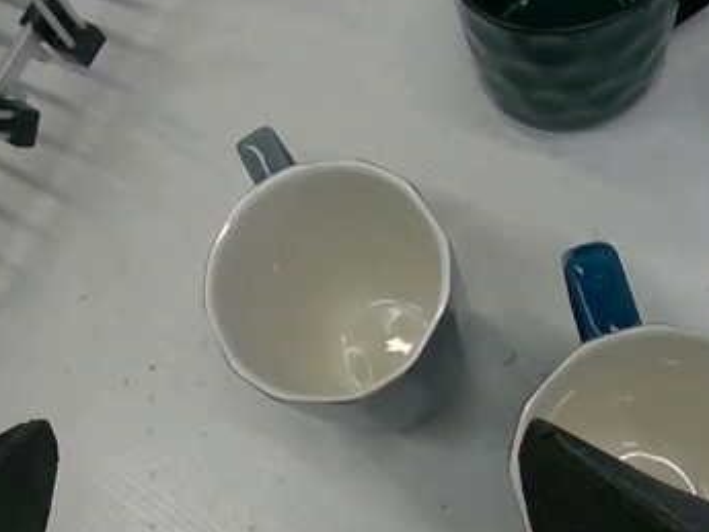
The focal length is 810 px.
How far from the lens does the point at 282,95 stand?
42.3cm

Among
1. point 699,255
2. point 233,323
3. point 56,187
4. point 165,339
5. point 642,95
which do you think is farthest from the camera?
point 56,187

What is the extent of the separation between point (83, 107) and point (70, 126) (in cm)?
1.3

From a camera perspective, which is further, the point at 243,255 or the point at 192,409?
the point at 192,409

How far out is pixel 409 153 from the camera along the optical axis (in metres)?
0.39

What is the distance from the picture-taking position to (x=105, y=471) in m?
0.38

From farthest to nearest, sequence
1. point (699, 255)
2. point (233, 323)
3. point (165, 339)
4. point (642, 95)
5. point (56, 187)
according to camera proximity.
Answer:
point (56, 187) → point (165, 339) → point (642, 95) → point (699, 255) → point (233, 323)

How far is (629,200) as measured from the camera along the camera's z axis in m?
0.36

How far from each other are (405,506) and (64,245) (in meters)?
0.23

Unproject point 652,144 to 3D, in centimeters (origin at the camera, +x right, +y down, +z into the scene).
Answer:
(12.8, -5.2, 36.4)

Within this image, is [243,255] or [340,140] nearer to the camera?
[243,255]

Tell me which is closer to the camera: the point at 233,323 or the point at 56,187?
the point at 233,323

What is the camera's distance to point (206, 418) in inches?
14.74

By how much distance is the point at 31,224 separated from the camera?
0.44m

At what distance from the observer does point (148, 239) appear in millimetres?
415

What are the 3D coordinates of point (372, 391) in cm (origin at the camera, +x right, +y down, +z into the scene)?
(0.5, 3.8, 24.6)

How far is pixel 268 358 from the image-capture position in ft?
0.92

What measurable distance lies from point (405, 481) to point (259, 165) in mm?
148

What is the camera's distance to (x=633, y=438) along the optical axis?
0.24 metres

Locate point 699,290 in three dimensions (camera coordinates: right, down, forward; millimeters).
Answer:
(139, 10, 338)

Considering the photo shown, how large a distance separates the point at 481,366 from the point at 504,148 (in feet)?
0.34

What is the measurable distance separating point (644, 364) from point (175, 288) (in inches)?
9.52

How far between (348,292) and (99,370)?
0.463 feet
